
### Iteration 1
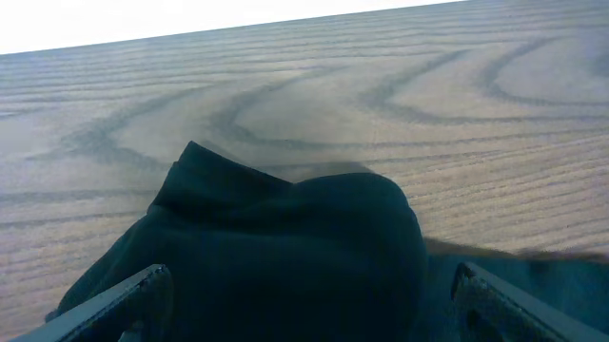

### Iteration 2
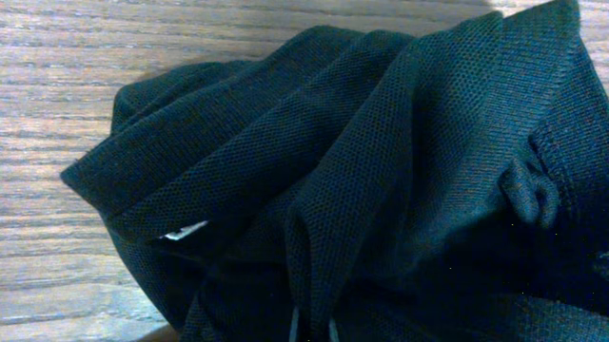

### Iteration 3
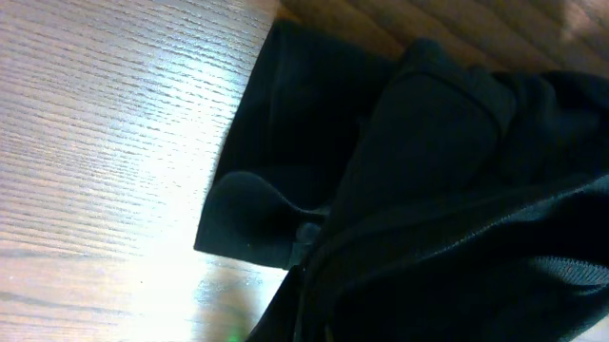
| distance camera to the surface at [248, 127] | 167 millimeters |
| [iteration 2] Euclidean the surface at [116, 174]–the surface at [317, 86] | 57 millimeters |
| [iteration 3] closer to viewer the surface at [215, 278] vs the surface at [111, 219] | The surface at [111, 219] |
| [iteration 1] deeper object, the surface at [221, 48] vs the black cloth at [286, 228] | The surface at [221, 48] |
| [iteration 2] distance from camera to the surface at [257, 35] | 115 millimeters |
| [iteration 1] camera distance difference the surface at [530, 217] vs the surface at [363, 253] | 25 millimeters |
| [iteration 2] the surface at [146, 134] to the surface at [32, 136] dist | 60 millimeters |
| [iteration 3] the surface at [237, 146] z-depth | 173 millimeters |
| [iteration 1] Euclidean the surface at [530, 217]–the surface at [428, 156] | 70 millimeters |
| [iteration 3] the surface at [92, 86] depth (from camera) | 149 millimeters |
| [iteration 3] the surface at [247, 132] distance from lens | 168 millimeters |
